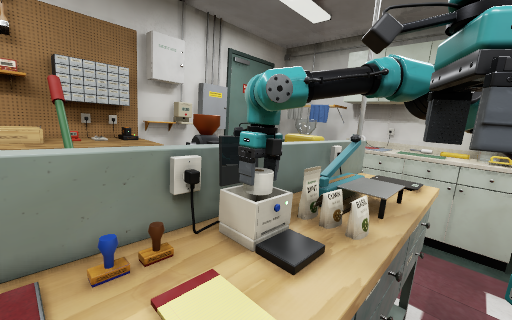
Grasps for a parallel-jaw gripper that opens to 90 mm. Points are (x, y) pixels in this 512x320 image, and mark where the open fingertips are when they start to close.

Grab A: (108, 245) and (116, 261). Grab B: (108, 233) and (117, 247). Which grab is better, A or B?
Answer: A

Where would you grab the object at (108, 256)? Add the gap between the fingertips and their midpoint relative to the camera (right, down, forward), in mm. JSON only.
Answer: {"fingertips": [[85, 266], [126, 243]], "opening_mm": 73, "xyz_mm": [-244, 155, 387]}

